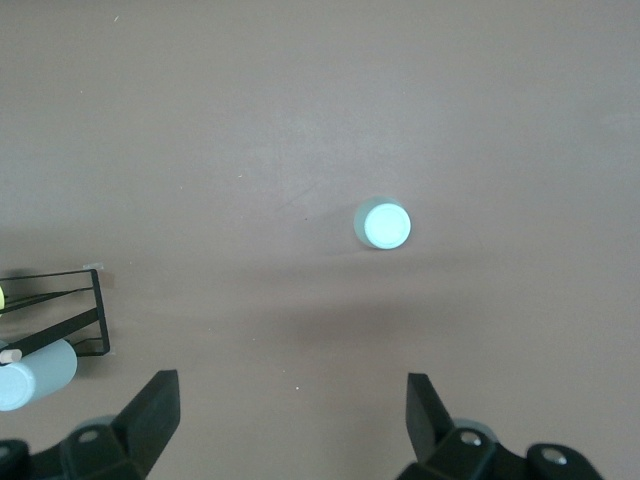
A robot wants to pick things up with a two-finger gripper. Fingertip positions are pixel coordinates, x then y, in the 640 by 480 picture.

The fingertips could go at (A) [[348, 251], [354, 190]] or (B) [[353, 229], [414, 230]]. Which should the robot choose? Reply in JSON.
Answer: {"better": "B", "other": "slips"}

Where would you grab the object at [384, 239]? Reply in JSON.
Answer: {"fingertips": [[368, 252], [399, 198]]}

